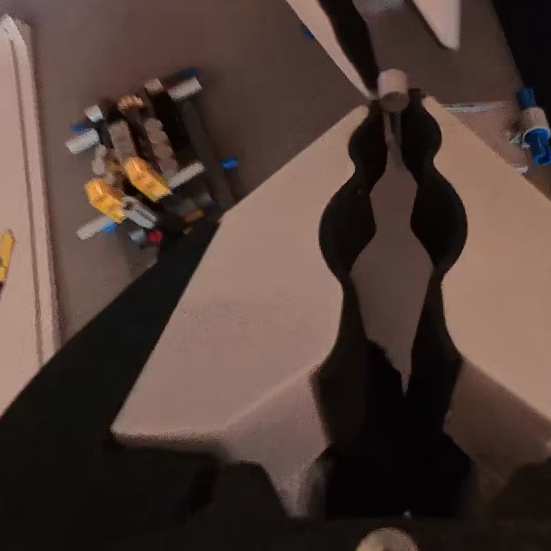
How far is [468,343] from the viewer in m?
0.074

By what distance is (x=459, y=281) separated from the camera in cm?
8.2

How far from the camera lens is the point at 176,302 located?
0.287 ft

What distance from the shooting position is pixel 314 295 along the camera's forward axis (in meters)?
0.084

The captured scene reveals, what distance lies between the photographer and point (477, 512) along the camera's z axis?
0.213m

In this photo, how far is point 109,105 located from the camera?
11.62 inches

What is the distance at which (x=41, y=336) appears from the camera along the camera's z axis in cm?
29.5

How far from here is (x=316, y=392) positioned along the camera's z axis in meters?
0.073

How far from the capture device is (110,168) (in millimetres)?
262
